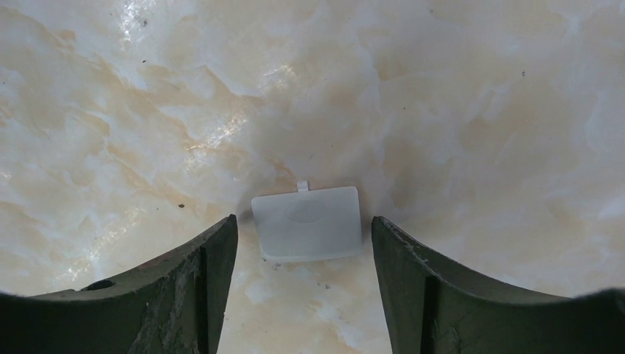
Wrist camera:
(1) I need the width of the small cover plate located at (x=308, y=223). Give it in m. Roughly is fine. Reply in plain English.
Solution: Measured across, the small cover plate located at (x=308, y=223) comes to 0.05 metres.
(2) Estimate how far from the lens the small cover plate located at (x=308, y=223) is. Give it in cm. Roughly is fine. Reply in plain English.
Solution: In camera coordinates, the small cover plate located at (x=308, y=223) has a depth of 15 centimetres.
